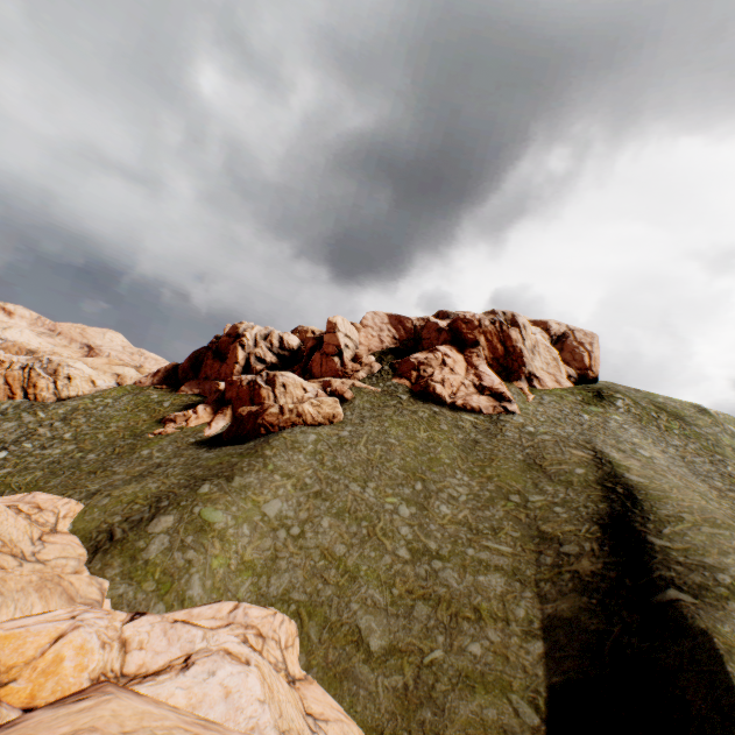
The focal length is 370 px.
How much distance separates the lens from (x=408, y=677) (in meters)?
15.2

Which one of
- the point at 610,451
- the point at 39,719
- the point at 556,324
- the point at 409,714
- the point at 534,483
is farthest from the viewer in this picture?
the point at 556,324

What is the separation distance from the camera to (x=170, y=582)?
1811 cm

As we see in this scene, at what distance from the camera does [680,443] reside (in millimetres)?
41968

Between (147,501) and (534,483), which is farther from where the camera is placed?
(534,483)

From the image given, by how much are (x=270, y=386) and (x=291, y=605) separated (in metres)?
27.6

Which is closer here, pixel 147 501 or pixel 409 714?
pixel 409 714

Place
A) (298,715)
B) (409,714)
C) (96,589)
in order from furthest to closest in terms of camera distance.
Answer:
(96,589)
(409,714)
(298,715)

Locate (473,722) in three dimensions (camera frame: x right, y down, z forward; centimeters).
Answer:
(383, 1287, 1339)

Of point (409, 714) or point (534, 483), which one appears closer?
point (409, 714)

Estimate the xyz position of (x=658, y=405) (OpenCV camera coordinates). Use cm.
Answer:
(4006, 541, 5131)

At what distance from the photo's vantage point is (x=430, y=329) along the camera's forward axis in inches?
2144

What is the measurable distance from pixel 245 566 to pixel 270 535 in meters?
2.47

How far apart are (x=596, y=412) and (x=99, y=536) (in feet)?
164

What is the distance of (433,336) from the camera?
176ft

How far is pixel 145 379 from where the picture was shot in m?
54.0

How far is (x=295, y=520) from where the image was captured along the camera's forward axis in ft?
77.7

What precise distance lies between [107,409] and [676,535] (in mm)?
54460

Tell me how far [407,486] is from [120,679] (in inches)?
820

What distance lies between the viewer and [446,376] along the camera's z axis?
45.1 meters

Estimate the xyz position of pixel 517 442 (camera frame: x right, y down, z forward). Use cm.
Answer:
(1474, 740, 3654)

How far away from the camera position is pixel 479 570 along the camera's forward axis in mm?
20915

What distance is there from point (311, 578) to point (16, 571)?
12.4 m
